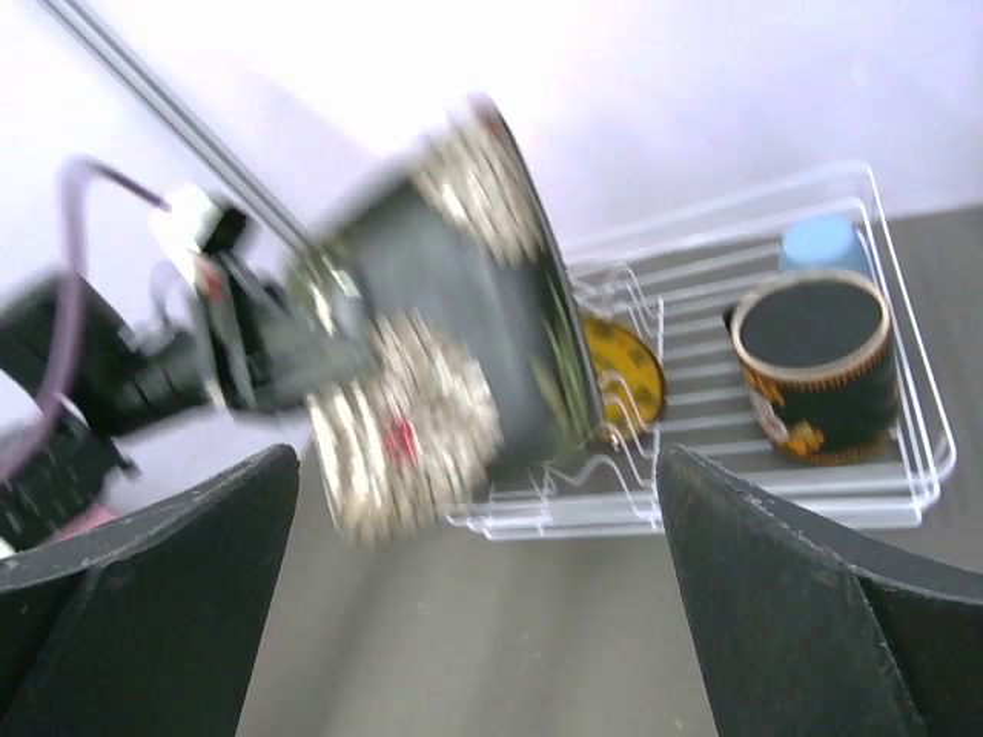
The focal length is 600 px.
From the tips of the fingers, how far is it to the small round yellow patterned plate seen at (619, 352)?
=> 43.2 cm
